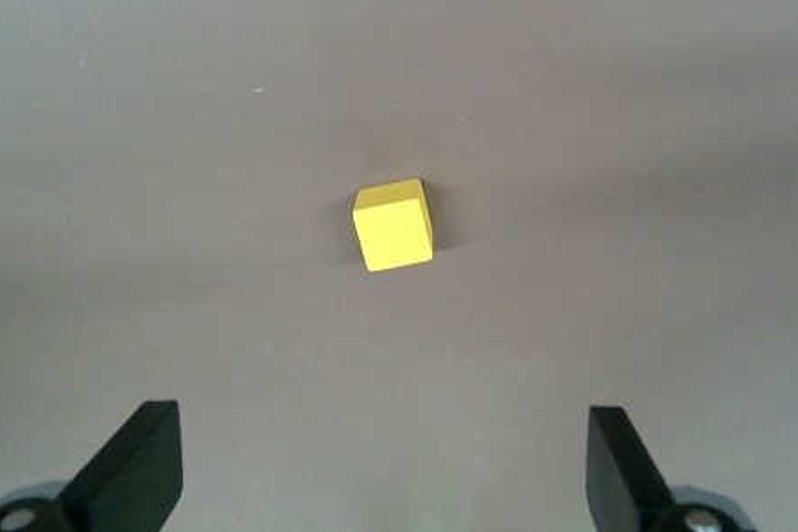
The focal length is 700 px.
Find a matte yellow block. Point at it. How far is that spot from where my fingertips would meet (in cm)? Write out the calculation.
Where the fingertips would meet: at (390, 423), depth ≈ 16.4 cm
Matte yellow block: at (390, 214), depth ≈ 49.6 cm
Forward = object depth - fingertip depth = 49.6 - 16.4 = 33.2 cm
Right of the fingertips ≈ -2.2 cm
Down from the fingertips ≈ -2.9 cm
Total distance = √(forward² + right² + down²) = √(33.2² + (-2.2)² + (-2.9)²) = 33.4 cm
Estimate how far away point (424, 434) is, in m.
0.62
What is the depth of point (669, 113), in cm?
52.7
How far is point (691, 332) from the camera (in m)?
0.59
